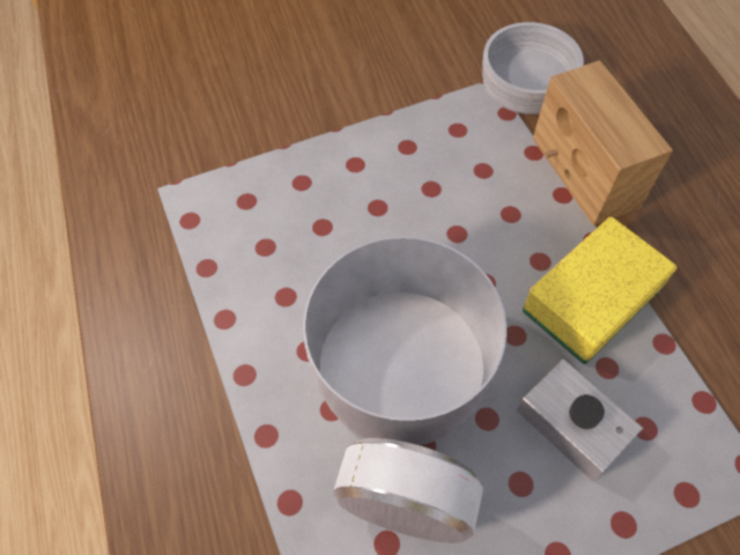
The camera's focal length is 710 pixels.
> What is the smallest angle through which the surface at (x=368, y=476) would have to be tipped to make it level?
32 degrees
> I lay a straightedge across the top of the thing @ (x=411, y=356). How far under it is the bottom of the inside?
7 cm
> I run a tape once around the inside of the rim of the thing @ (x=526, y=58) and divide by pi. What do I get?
8 cm
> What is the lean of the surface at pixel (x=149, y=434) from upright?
90 degrees
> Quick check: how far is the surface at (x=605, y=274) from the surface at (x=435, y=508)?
22 cm
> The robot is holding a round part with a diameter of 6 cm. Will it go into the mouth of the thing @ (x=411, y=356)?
Yes
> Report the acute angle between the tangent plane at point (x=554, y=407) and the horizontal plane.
0 degrees
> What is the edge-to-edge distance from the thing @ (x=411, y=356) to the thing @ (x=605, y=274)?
4 cm
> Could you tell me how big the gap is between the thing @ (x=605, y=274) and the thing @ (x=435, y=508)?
13 cm
